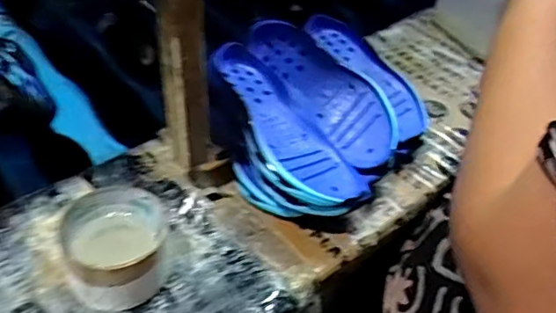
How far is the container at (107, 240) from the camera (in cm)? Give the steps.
Edges: (113, 186), (113, 311)
Physical span ≈ 10.0 cm
Apparent span = 311 - 186 = 125 px
Focal length ≈ 550 px
Depth = focal length * physical span / apparent span = 550 * 10.0 / 125 = 44.0 cm
